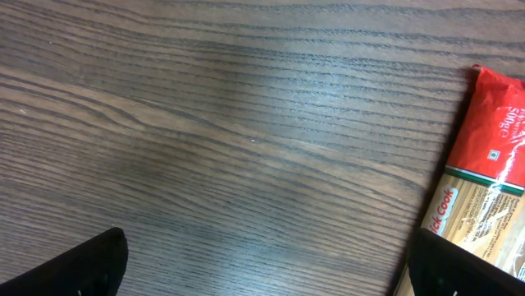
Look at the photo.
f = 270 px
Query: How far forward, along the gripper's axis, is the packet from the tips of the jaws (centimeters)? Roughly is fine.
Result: Roughly 5 cm ahead of the tips.
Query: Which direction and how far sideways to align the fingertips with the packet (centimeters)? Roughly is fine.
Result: About 13 cm right.
